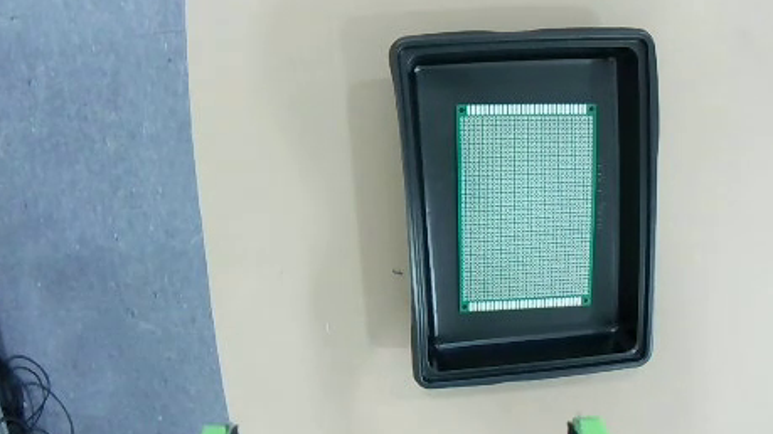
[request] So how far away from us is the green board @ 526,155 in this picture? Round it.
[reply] 33 cm
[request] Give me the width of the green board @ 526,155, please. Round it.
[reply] 8 cm
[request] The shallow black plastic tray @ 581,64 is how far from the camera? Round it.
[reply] 31 cm
